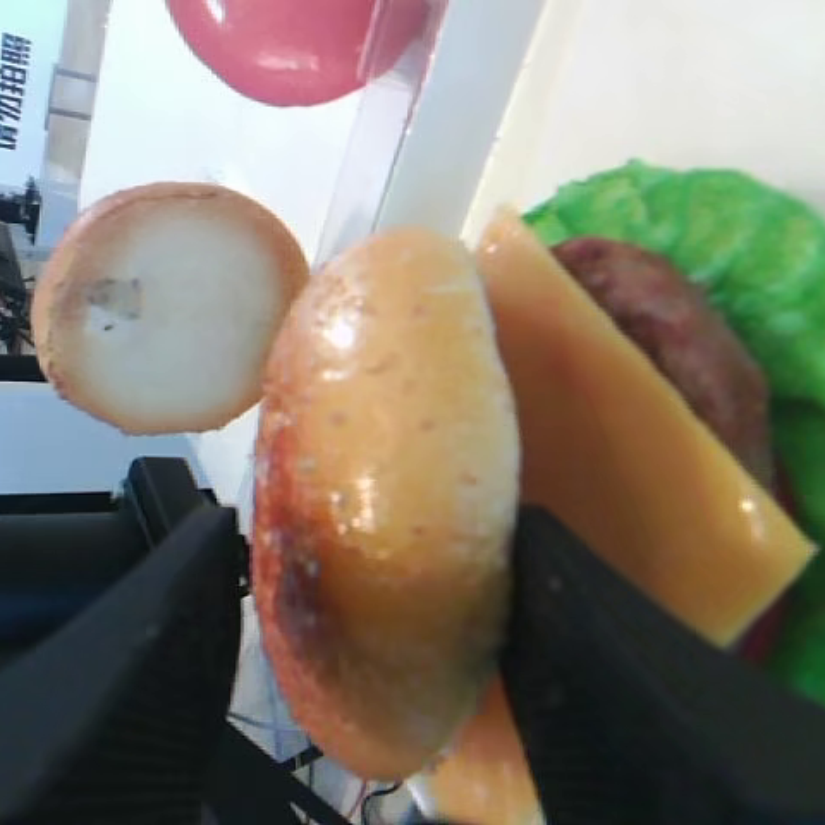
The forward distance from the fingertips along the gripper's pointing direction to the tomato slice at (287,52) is 15.7 centimetres.
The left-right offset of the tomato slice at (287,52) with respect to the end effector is 2.3 centimetres to the left.
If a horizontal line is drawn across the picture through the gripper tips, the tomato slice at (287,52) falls above it.
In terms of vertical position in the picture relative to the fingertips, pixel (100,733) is further down.
